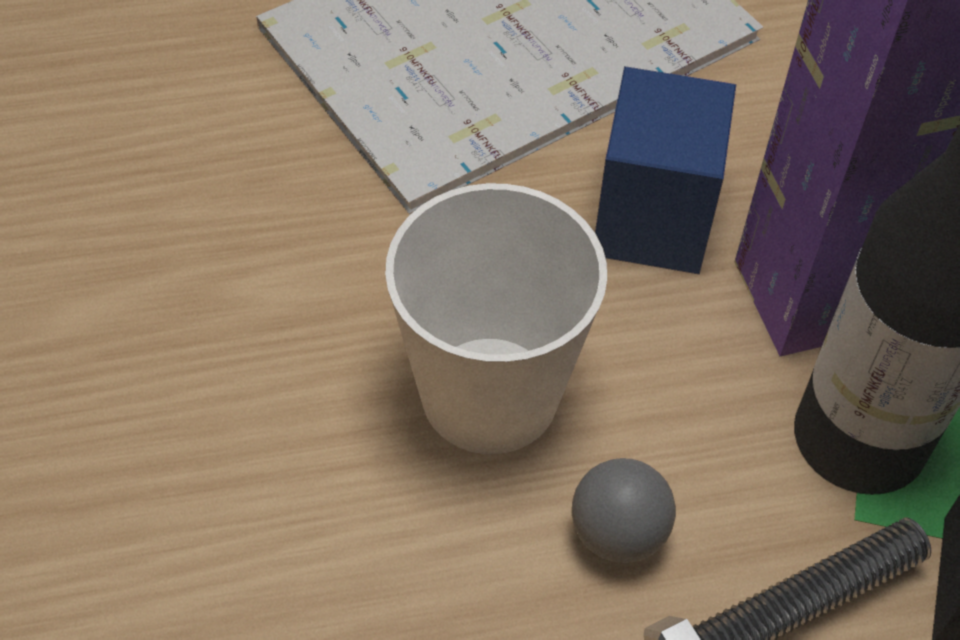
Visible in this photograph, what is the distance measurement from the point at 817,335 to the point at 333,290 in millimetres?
226

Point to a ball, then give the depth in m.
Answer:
(623,510), 0.559 m

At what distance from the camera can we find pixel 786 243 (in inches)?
24.14

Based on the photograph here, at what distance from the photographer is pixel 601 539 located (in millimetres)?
564

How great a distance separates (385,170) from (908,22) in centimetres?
29.2

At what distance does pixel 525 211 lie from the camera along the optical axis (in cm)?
58.7

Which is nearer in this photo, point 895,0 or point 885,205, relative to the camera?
point 895,0

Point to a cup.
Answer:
(494, 301)

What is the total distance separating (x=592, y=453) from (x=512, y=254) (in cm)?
9.5

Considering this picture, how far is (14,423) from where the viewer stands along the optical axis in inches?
24.50

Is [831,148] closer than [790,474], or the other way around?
[831,148]

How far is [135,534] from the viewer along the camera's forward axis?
59.3 centimetres

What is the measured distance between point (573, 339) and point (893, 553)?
0.160m

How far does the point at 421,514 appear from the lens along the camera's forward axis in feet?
1.972

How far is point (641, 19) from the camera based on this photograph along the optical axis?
76.2cm

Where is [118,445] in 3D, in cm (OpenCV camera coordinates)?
(-15.8, 5.5, 61.7)

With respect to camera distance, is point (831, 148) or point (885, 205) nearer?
point (885, 205)

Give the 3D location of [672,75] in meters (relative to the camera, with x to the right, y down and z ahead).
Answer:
(0.089, -0.113, 0.652)

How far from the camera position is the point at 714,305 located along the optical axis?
0.667 metres
